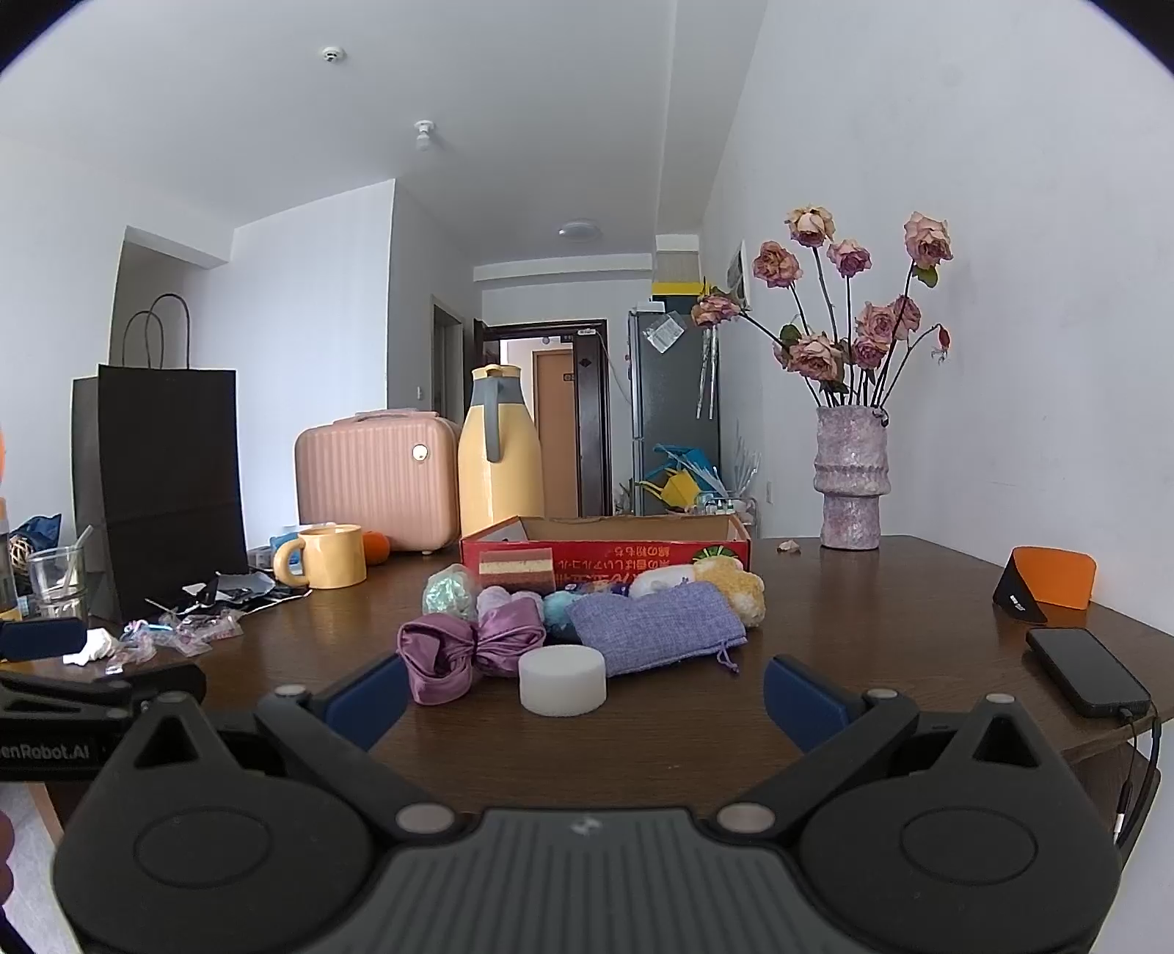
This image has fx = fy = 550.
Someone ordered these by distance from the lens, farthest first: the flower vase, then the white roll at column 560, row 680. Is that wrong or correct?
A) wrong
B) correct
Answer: B
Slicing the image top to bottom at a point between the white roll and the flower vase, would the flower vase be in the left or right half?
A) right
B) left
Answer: A
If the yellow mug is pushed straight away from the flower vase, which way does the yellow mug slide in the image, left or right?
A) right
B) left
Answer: B
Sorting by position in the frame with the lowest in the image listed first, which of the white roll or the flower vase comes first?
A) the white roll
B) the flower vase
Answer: A
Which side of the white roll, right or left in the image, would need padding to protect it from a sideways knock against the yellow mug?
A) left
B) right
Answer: A
